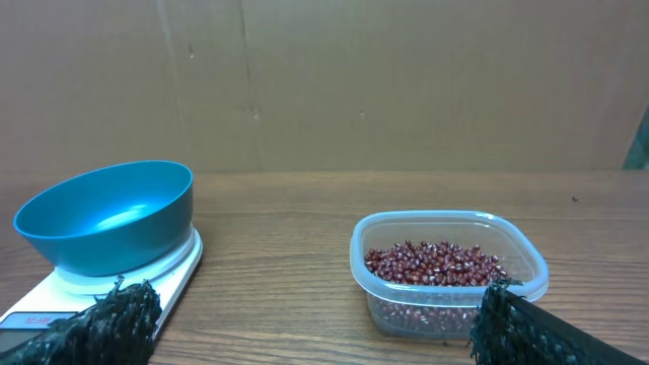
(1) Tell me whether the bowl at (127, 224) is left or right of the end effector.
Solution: I'm going with left.
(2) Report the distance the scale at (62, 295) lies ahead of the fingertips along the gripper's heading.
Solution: 17.6 cm.
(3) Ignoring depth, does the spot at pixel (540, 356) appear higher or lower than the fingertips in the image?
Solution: The spot at pixel (540, 356) is lower in the image.
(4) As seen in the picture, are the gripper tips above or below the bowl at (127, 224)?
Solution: In the picture, the gripper tips are below the bowl at (127, 224).
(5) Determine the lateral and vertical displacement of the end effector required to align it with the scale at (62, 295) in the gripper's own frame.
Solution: Move the gripper 26.1 cm left and 16.9 cm down.
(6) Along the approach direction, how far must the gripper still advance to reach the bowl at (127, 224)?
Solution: Roughly 17.8 cm.
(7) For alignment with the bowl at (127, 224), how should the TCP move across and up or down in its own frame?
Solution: To center the bowl at (127, 224) on the tool axis, the gripper moves 17.6 cm left and 8.7 cm down.
